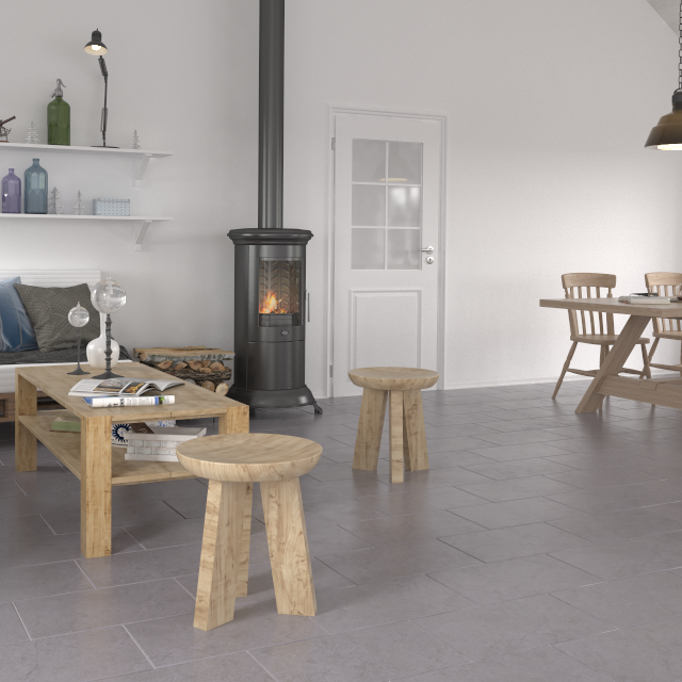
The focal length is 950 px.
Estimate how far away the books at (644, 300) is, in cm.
574.7
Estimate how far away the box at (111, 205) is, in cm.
588.7
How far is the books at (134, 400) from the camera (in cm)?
353.0
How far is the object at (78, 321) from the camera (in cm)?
431.4
